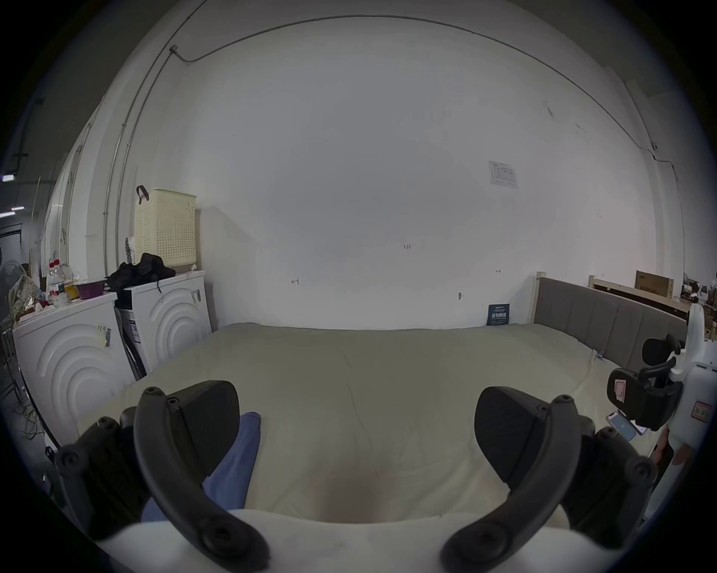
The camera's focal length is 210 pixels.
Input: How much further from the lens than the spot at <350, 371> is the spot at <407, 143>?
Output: I'd say 11.9 inches.
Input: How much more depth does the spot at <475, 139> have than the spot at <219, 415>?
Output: It's 37.3 inches farther away.
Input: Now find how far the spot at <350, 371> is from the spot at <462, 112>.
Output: About 65.0 inches apart.
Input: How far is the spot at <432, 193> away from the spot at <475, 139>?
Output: About 21.1 inches, straight-line.
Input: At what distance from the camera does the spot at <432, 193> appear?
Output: It's 43.3 inches away.
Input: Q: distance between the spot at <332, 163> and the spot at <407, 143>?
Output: Best guess: 18.1 inches.
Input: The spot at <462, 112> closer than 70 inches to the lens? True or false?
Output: True.
